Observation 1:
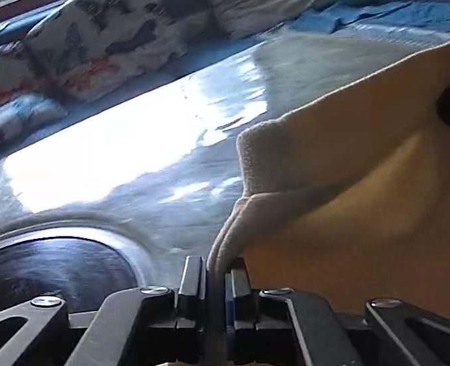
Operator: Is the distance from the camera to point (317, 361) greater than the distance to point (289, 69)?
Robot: No
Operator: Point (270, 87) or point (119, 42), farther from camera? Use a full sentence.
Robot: Between point (270, 87) and point (119, 42), the greater distance from the camera belongs to point (119, 42).
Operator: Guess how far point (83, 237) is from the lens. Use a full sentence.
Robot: The camera sees point (83, 237) at a depth of 41.0 cm.
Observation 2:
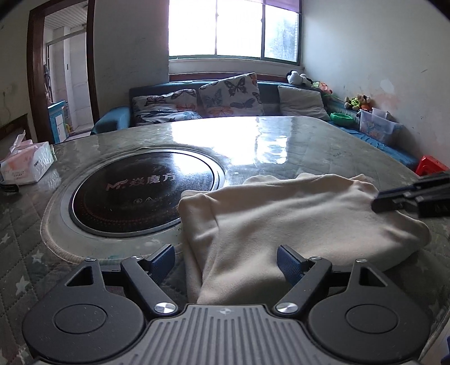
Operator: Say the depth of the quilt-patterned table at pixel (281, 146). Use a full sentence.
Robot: The estimated depth of the quilt-patterned table at pixel (281, 146) from the camera is 42.7 cm.
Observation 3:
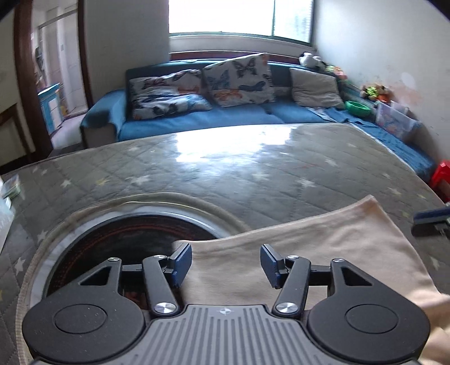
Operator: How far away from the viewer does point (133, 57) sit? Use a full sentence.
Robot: Point (133, 57) has a depth from the camera of 139.8 cm.
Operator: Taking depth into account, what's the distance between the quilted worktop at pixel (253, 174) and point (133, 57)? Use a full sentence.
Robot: distance from the quilted worktop at pixel (253, 174) to point (133, 57) is roughly 183.1 cm
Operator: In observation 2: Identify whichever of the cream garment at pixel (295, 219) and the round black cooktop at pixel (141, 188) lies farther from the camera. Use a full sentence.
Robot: Ranking the cream garment at pixel (295, 219) and the round black cooktop at pixel (141, 188) by depth, the farther comes out as the round black cooktop.
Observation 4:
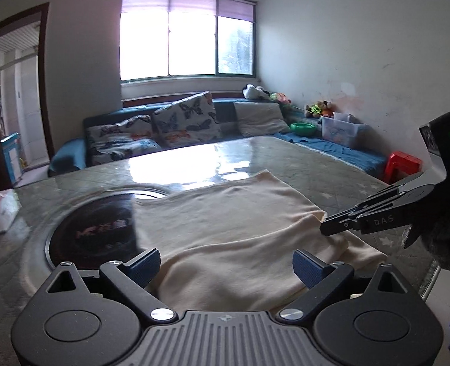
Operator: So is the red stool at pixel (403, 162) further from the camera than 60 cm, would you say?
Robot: Yes
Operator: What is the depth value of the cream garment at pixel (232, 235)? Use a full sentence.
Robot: The cream garment at pixel (232, 235) is at a depth of 29.3 cm.
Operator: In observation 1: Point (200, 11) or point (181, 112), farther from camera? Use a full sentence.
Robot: Of point (200, 11) and point (181, 112), the one with the larger depth is point (200, 11).
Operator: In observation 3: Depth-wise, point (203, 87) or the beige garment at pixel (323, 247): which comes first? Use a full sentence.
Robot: Of the beige garment at pixel (323, 247) and point (203, 87), the one nearer the lens is the beige garment at pixel (323, 247).
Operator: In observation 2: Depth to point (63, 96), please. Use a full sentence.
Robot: Point (63, 96) has a depth from the camera of 277.4 cm.
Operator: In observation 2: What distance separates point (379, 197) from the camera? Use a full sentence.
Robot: Judging by eye, point (379, 197) is 19.7 cm from the camera.
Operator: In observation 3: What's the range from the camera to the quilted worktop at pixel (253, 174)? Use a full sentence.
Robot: The quilted worktop at pixel (253, 174) lies at roughly 31.8 cm from the camera.
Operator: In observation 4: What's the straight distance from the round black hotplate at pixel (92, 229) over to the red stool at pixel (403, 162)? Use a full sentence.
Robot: The direct distance between the round black hotplate at pixel (92, 229) and the red stool at pixel (403, 162) works out to 190.9 cm.
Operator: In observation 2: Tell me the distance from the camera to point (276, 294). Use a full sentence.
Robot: Relative to the camera, point (276, 294) sits at a depth of 12.8 cm.
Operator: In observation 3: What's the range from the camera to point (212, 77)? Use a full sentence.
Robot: The camera sees point (212, 77) at a depth of 156.7 cm.
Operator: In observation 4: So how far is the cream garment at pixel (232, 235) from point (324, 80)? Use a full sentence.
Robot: From the cream garment at pixel (232, 235) to point (324, 80) it is 255.0 cm.
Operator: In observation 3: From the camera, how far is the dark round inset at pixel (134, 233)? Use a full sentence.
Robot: The depth of the dark round inset at pixel (134, 233) is 22.7 cm.
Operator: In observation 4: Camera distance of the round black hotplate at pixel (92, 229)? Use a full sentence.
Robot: Measured from the camera, the round black hotplate at pixel (92, 229) is 31.2 cm away.
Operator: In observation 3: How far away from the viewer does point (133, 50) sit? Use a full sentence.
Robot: The distance from the camera to point (133, 50) is 135.4 cm.
